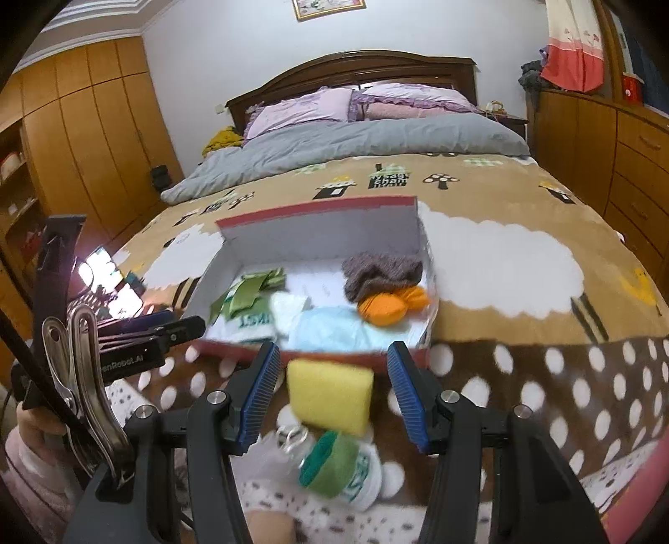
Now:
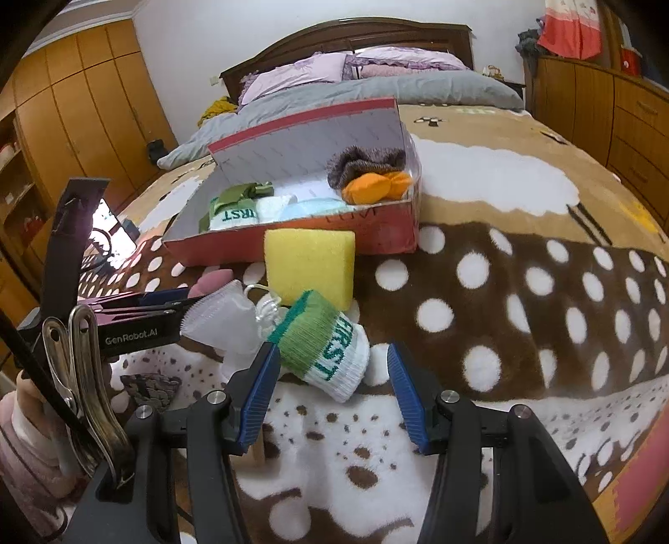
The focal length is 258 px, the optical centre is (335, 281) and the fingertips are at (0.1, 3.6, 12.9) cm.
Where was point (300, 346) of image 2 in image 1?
[328, 482]
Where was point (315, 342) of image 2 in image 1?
[341, 480]
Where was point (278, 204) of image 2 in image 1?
[293, 308]
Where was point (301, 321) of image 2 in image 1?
[329, 465]
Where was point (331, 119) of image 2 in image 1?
[346, 211]
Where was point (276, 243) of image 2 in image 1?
[298, 379]
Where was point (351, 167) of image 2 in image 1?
[369, 285]
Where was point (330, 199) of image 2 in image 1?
[347, 312]
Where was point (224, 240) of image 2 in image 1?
[243, 351]
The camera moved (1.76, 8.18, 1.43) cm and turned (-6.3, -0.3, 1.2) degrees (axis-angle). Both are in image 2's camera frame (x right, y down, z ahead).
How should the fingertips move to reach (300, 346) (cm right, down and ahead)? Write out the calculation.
In image 1: (328, 482)
Lens distortion: too large to triangulate
Depth by eye ~ 12.6 cm
Right of the camera ~ -1.8 cm
Down from the camera ~ 3.3 cm
Offset = (right, down, depth) - fingertips = (-1.8, 3.3, 12.6) - (0.1, 3.6, 12.9) = (-1.9, -0.3, -0.3) cm
Between the fingers? yes
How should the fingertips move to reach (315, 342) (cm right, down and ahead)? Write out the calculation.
In image 1: (341, 480)
Lens distortion: too large to triangulate
Depth by eye ~ 12.8 cm
Right of the camera = (x - centre x) * depth / focal length = (315 - 335) * 12.8 / 258 = -1.0 cm
Down from the camera = (y - centre y) * depth / focal length = (342 - 281) * 12.8 / 258 = 3.0 cm
Offset = (right, down, depth) - fingertips = (-1.0, 3.0, 12.8) - (0.1, 3.6, 12.9) = (-1.1, -0.6, -0.1) cm
Between the fingers? yes
